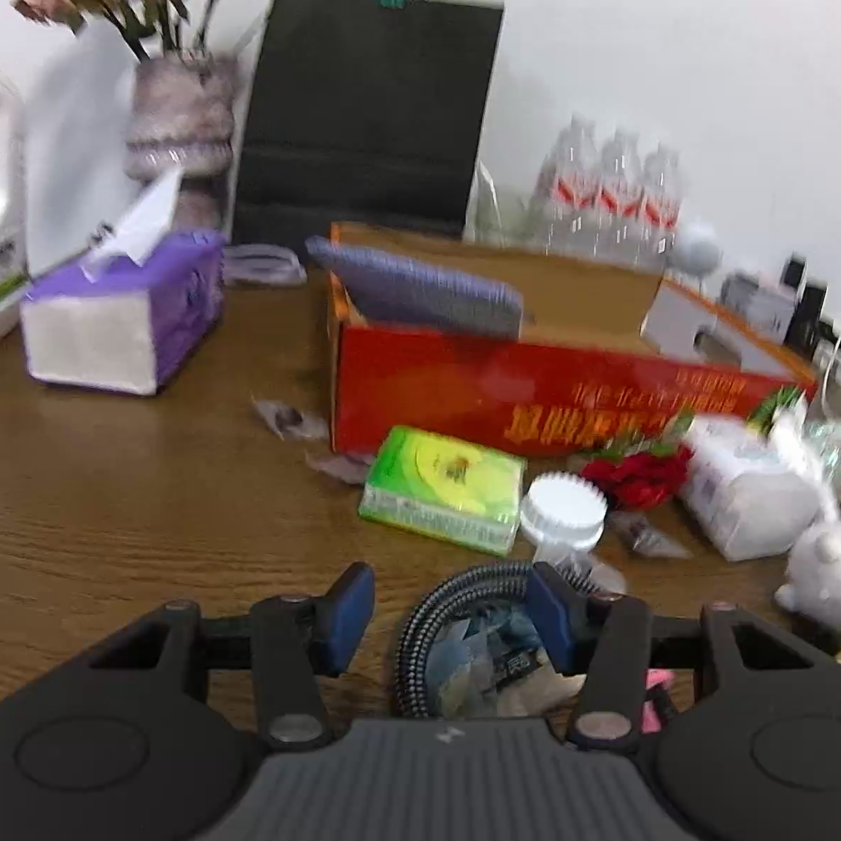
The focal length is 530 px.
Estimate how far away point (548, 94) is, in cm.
56.1
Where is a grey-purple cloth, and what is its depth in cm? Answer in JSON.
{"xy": [419, 291], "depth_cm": 22.0}
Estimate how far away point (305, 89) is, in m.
0.44
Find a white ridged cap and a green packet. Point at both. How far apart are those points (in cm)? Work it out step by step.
White ridged cap: at (564, 509), depth ~ 22.9 cm
Green packet: at (447, 488), depth ~ 21.9 cm
Offset in the image plane ~ 5.2 cm
Depth offset = 22.9 - 21.9 = 1.0 cm
Straight-line distance = sqrt(offset in the image plane**2 + depth offset**2) = sqrt(5.2**2 + 1.0**2) = 5.3 cm
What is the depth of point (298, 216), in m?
0.51
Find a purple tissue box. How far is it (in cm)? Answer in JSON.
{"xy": [124, 319], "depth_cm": 24.4}
